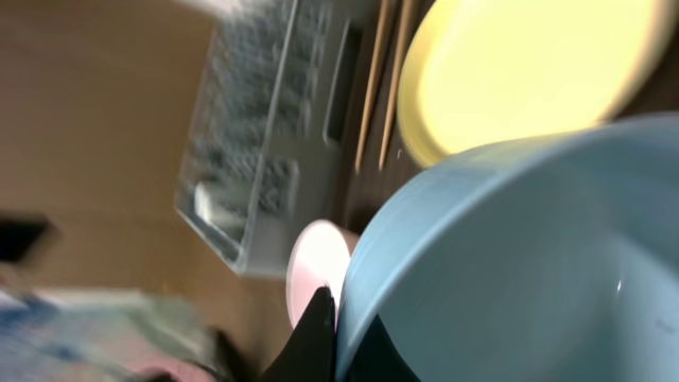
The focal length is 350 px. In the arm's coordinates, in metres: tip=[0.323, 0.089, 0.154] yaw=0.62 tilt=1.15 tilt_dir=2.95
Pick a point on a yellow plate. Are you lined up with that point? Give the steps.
Yellow plate: at (524, 68)
Spot straight below the gripper: (601, 306)
Error right in the image ≈ -0.016 m
Error up in the image ≈ 0.156 m
Image right, in the arm's axes = (cos(yaw), sin(yaw)) = (cos(0.62), sin(0.62)) = (0.814, 0.581)
Image up, in the arm's axes = (-sin(yaw), cos(yaw)) = (-0.581, 0.814)
Move = error right × image right + error up × image up = -0.016 × (0.814, 0.581) + 0.156 × (-0.581, 0.814) = (-0.104, 0.118) m
Goal = tip + move = (0.323, 0.089) + (-0.104, 0.118) = (0.219, 0.207) m
Length of the move = √((-0.104)² + 0.118²) = 0.157 m
Lined up (within 0.02 m)? 0.157 ≥ 0.02, so no
